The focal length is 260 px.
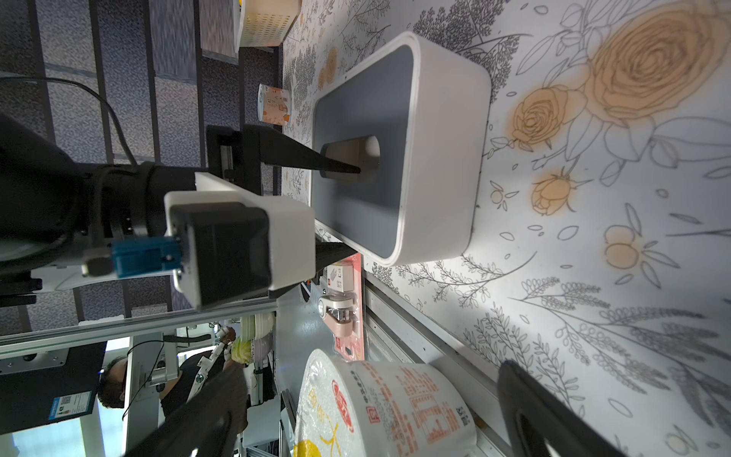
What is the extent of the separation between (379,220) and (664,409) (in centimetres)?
14.4

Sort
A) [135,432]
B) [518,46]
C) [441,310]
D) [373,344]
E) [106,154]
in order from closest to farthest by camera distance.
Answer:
[518,46] → [441,310] → [373,344] → [106,154] → [135,432]

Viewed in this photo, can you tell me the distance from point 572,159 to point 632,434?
11.4 centimetres

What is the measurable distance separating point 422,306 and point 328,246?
93 millimetres

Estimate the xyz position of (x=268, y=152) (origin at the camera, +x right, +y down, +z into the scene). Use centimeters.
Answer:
(-6.2, -4.5, 15.7)

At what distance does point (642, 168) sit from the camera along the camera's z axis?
0.10m

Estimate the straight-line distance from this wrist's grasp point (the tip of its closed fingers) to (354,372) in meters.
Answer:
0.07

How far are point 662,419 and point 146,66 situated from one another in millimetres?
871

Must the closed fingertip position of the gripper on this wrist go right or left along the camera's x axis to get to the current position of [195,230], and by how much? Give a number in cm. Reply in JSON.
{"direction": "left", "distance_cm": 5.3}

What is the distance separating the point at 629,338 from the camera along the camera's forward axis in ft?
0.35

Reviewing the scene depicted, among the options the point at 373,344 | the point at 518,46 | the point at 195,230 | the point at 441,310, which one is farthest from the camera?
the point at 373,344

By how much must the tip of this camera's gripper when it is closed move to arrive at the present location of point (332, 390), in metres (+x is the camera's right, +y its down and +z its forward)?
(-0.023, 0.039, 0.059)

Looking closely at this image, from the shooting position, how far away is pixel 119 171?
141 mm

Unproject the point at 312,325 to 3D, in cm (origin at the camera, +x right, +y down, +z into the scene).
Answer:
(-10.9, 17.1, 49.1)

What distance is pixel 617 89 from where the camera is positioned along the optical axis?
0.356 feet

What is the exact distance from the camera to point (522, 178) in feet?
0.47

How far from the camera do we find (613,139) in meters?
0.11

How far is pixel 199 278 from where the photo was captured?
80mm

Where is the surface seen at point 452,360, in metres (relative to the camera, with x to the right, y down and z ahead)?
(0.063, 0.092, 0.194)

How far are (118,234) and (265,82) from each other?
0.68 m

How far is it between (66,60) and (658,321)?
2.936ft

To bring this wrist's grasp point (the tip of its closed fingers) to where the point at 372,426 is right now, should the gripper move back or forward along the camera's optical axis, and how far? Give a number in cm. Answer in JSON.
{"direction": "forward", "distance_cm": 3.2}

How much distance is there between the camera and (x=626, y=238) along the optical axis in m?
0.11

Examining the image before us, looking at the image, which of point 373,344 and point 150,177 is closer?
point 150,177

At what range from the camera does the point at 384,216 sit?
0.16m

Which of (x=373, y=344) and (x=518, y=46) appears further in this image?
(x=373, y=344)

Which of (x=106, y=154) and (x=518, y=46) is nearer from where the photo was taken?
(x=518, y=46)
